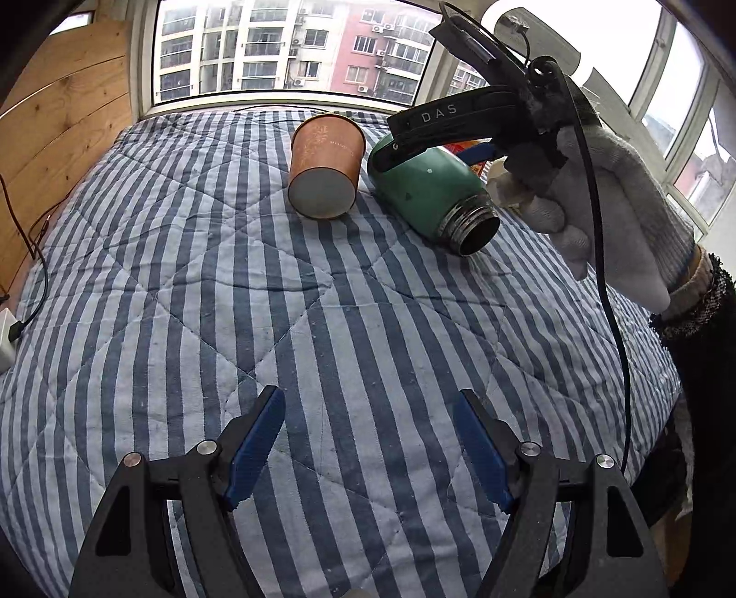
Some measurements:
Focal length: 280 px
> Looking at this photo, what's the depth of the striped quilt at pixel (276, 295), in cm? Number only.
16.7
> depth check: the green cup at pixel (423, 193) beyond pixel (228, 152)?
no
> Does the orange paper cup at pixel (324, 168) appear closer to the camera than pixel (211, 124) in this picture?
yes
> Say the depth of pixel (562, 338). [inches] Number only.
8.1
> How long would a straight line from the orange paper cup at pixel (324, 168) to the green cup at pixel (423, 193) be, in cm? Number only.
8.0
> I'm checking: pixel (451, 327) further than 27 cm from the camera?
no
